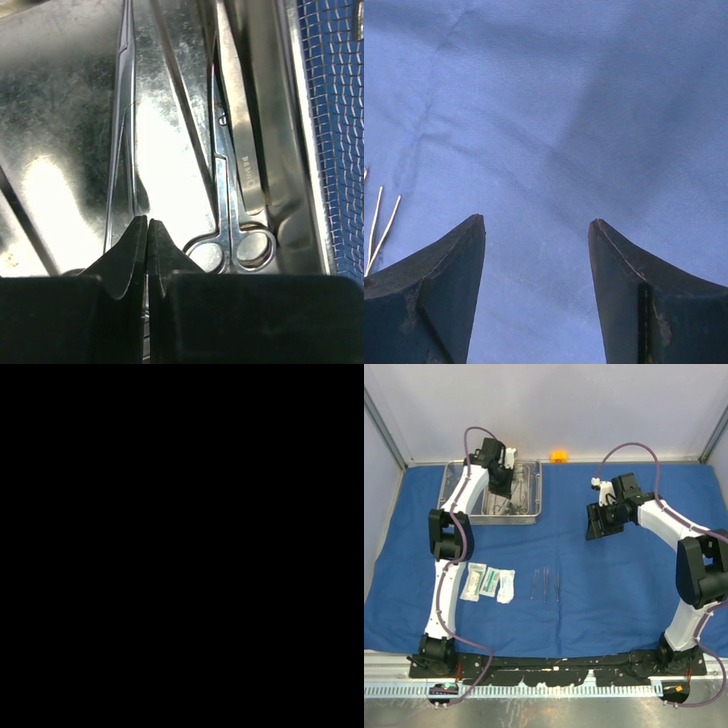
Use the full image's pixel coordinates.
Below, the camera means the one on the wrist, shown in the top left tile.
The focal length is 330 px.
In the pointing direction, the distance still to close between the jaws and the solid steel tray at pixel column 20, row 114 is 3 cm.
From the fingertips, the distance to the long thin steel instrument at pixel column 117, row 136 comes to 4 cm.
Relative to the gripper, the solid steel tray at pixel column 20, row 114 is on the left.
